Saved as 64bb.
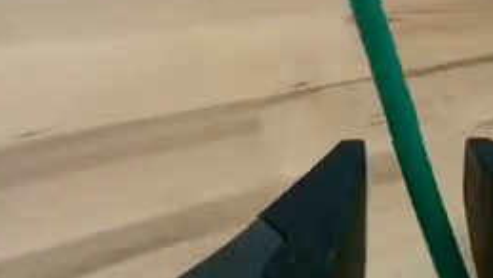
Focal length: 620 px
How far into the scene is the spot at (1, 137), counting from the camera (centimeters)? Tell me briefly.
Roughly 25.4cm from the viewpoint.
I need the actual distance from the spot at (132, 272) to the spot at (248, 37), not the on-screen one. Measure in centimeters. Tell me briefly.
13.5cm
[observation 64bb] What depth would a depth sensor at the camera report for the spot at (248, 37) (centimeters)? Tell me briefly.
32.3cm from the camera.
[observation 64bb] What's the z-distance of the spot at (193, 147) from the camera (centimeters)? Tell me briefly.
I'd say 28.1cm.
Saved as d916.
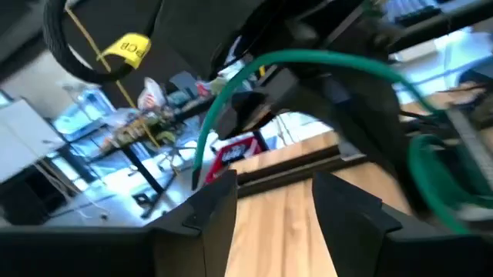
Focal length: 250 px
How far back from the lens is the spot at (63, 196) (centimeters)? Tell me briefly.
Around 422.5cm.
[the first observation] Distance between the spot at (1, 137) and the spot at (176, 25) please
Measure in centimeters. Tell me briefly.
About 9.7cm apart.
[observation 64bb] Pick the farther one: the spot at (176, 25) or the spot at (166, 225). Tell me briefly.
Probably the spot at (176, 25).
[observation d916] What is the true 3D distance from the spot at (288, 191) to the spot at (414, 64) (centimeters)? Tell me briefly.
About 269.4cm, straight-line.
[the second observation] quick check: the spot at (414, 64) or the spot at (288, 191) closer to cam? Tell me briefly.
The spot at (288, 191) is closer.
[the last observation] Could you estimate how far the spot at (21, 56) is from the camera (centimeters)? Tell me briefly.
Looks like 357.8cm.
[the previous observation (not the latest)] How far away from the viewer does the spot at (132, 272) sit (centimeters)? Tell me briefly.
Around 24.7cm.
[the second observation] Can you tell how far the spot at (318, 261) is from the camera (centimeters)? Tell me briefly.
Approximately 37.4cm.
